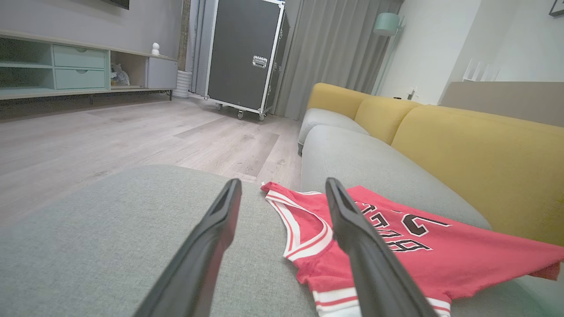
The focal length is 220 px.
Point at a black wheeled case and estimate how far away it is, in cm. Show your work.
Position in the image: (246, 57)
Edge pixels: (210, 51), (274, 61)
Size in pixels = √((274 - 210)² + (61 - 51)²) = 65 px
Actual size ≈ 71.1 cm
Distance = focal length · actual size / size in pixels = 220 · 71.1 / 65 = 240.6 cm
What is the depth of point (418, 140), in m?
1.263
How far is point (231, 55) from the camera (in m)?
2.349
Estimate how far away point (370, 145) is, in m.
1.166
